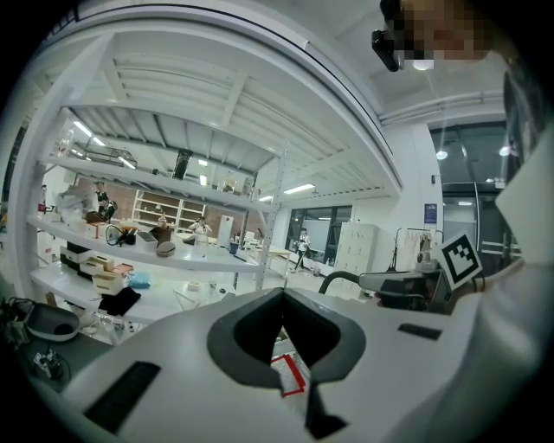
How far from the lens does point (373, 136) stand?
1.499 metres

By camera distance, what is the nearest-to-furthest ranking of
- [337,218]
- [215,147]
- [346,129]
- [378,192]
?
[215,147] < [346,129] < [378,192] < [337,218]

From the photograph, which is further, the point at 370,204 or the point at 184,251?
the point at 370,204

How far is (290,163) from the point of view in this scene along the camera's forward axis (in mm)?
2891

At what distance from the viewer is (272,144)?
2283 millimetres

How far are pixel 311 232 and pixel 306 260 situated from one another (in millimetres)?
1161

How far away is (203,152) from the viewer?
1045 mm

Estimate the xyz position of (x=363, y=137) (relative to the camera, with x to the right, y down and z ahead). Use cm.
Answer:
(110.6, -115.1, 138.7)

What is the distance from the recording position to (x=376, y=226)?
280.7 centimetres

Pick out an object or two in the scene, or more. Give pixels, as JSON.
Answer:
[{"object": "red handle", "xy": [296, 375]}]

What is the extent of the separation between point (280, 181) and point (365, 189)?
3437 millimetres

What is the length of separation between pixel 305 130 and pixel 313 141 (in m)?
0.307

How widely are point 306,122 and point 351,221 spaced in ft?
9.998

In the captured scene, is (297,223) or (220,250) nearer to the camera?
(220,250)

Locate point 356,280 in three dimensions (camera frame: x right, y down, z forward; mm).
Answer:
(357, 272, 536)

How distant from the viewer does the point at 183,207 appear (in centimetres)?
464.9

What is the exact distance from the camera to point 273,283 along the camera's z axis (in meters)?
3.078

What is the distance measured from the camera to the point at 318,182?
3633mm
